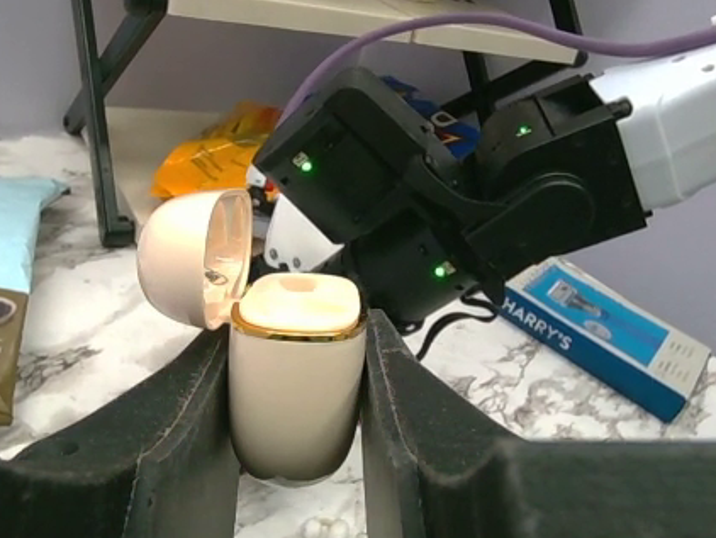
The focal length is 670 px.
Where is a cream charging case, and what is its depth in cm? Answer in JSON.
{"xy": [296, 323], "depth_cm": 11.4}
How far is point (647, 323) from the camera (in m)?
0.670
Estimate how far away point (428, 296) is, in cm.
32.8
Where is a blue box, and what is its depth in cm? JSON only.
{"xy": [562, 306], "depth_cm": 65.3}
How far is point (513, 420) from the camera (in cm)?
54.0
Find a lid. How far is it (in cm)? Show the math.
Position in the image: (197, 235)
Endpoints: (195, 194), (195, 325)
Apparent size = 325 - 194 = 131 px
Physical size ≈ 2.6 cm
Distance = focal length · physical size / apparent size = 670 · 2.6 / 131 = 13.3 cm
